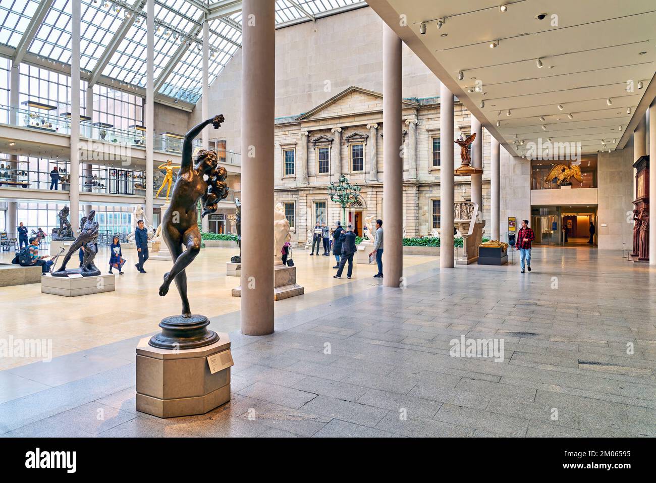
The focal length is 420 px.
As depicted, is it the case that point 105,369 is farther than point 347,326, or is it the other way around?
point 347,326

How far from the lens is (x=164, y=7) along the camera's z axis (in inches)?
1339

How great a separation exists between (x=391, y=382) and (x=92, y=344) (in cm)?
388

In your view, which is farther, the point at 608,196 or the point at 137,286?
the point at 608,196

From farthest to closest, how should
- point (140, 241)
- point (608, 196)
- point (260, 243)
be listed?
point (608, 196), point (140, 241), point (260, 243)

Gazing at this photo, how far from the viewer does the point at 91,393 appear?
3.71 metres

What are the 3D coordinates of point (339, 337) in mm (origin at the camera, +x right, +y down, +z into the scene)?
(159, 1289, 5668)

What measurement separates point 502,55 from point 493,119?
6826 millimetres

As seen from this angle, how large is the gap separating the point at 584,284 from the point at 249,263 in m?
9.17

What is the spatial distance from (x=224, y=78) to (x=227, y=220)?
14.8 meters

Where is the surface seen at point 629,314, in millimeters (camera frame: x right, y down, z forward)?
(5087, 1226, 7152)

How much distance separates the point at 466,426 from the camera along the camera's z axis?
10.1ft

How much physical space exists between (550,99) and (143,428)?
51.2 feet

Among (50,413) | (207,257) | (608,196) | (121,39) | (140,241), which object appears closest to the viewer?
(50,413)

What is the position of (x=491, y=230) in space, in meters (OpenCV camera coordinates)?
(9.08, -0.62, 23.52)

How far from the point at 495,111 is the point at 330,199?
66.4ft

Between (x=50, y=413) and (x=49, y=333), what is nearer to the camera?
(x=50, y=413)

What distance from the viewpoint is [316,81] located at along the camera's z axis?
127ft

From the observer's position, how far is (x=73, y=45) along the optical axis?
24172 mm

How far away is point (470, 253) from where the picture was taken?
1756cm

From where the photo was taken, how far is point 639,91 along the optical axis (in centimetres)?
1338

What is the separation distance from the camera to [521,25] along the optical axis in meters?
9.21

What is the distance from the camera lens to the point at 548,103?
14820 millimetres
